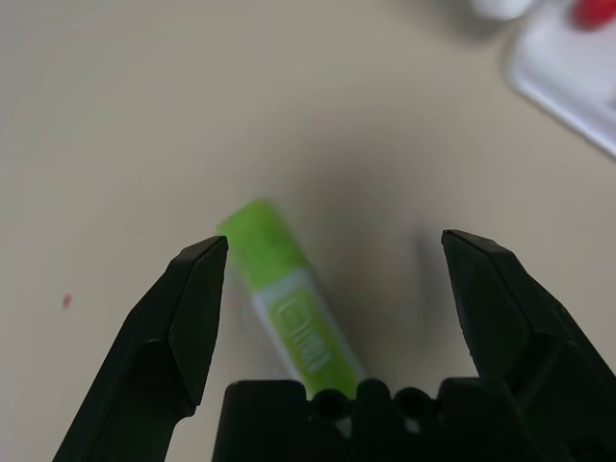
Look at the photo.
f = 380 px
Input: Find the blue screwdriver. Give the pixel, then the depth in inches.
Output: I can't answer that: there isn't a blue screwdriver in the photo.
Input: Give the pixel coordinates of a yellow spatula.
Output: This photo doesn't show any yellow spatula.
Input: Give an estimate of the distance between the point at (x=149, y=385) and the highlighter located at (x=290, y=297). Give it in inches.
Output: Just about 2.9 inches.
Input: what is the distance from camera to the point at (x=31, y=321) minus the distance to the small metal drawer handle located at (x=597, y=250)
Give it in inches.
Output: I don't see a small metal drawer handle.
